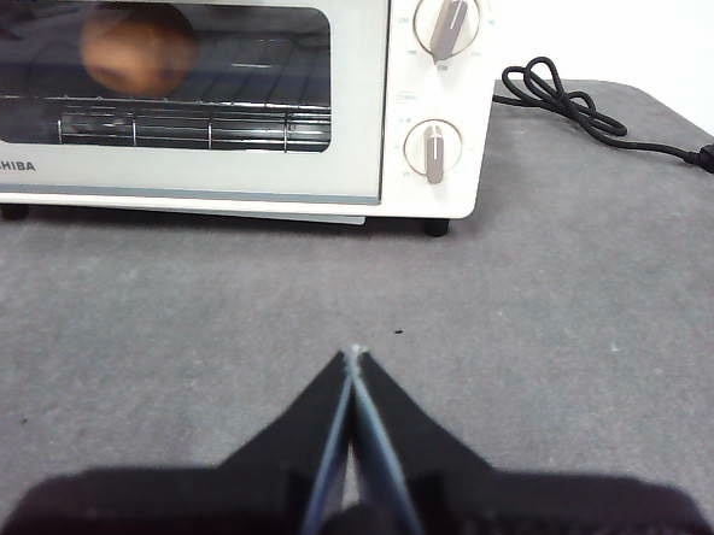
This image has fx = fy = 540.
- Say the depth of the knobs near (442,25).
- It's 30.1cm away.
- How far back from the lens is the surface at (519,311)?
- It's 34.3cm away.
